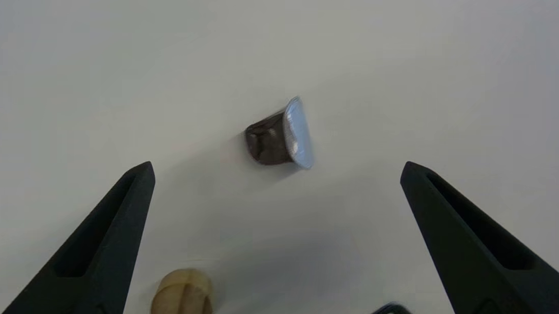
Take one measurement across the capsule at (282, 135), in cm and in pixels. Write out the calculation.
True span ≈ 3.3 cm
Endpoints: (245, 142), (309, 131)
Apparent span = sqrt((309 - 245)^2 + (142 - 131)^2) = 65 px
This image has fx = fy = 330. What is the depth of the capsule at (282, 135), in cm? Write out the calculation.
Depth = focal length * true span / apparent span = 330 * 3.3 / 65 = 16.8 cm
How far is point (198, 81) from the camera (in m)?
0.17
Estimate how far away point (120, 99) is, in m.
0.17
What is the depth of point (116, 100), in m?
0.17
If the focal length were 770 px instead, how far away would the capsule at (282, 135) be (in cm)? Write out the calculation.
Depth = focal length * true span / apparent span = 770 * 3.3 / 65 = 39.1 cm
